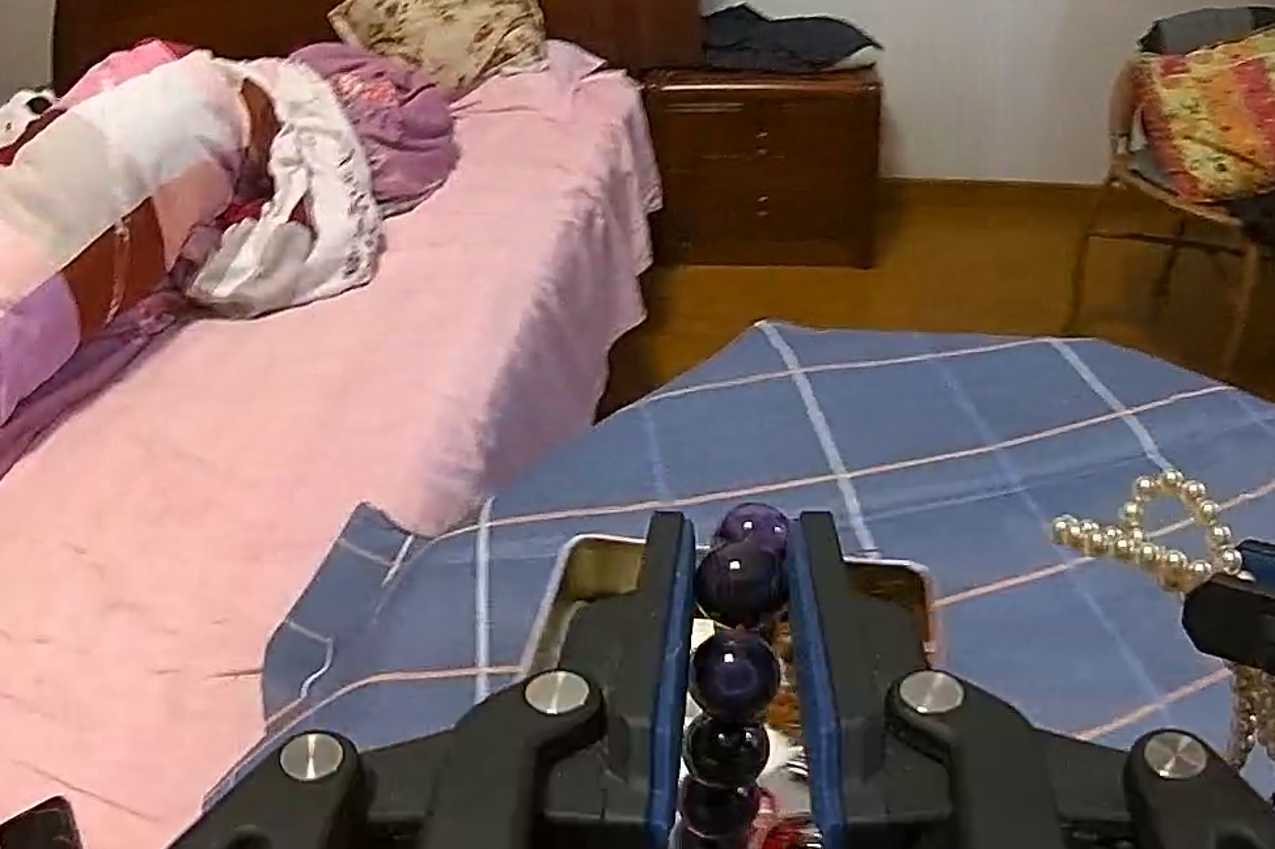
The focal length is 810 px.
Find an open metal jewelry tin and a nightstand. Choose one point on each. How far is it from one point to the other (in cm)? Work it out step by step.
Open metal jewelry tin: at (596, 567), depth ≈ 32.8 cm
Nightstand: at (766, 161), depth ≈ 179.6 cm
Gap across the image ≈ 50.0 cm
Depth gap = 179.6 - 32.8 = 146.8 cm
Total distance = sqrt(gap across the image^2 + depth gap^2) = sqrt(50.0^2 + 146.8^2) = 155.1 cm
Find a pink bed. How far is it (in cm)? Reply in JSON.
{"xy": [203, 501], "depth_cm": 58.0}
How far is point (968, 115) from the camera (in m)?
2.144
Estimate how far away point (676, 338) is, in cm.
166.0
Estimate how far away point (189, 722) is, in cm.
39.7
